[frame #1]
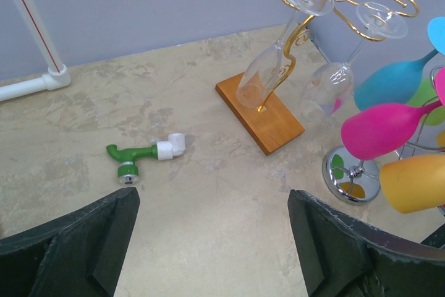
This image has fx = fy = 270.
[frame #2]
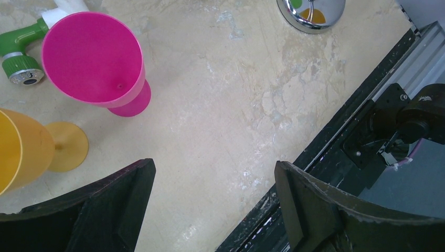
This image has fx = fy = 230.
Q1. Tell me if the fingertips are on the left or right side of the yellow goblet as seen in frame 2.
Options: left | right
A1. right

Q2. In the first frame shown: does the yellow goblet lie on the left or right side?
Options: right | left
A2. right

